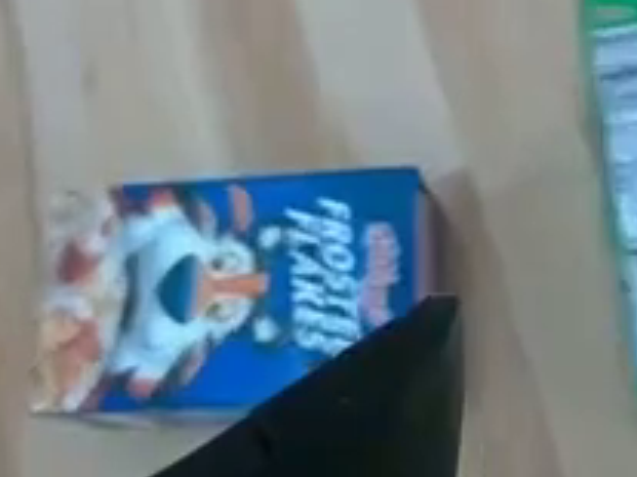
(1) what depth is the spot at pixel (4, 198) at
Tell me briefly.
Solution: Around 40.8 cm.
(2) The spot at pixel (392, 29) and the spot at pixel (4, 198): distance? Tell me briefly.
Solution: About 15.7 cm apart.
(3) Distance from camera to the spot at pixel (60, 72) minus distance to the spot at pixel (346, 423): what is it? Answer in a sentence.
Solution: The spot at pixel (60, 72) is farther by 34.1 cm.
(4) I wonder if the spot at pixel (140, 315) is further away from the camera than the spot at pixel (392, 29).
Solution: No.
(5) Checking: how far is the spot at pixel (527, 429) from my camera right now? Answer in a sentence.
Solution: Its depth is about 32.2 cm.
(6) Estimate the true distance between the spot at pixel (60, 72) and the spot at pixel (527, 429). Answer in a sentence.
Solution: It's about 23.0 cm.
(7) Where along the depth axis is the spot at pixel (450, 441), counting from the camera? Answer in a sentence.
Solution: The camera is 9.8 cm from the spot at pixel (450, 441).
